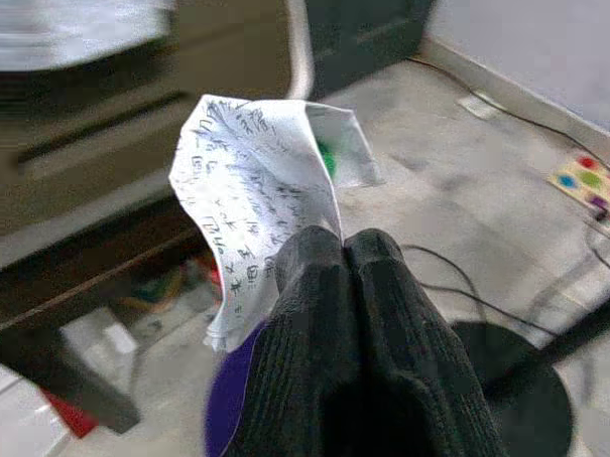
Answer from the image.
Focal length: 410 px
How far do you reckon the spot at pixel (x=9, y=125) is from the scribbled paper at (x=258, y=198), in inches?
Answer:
9
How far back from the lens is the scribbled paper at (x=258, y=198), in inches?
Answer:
5
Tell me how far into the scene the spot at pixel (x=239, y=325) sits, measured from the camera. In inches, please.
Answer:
5
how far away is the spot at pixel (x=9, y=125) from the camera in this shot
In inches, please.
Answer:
10
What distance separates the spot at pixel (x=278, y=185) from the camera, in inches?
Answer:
5
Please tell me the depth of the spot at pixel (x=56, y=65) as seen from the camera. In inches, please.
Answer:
9
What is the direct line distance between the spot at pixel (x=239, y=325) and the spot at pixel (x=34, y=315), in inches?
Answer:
13
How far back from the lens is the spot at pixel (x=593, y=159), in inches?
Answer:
44
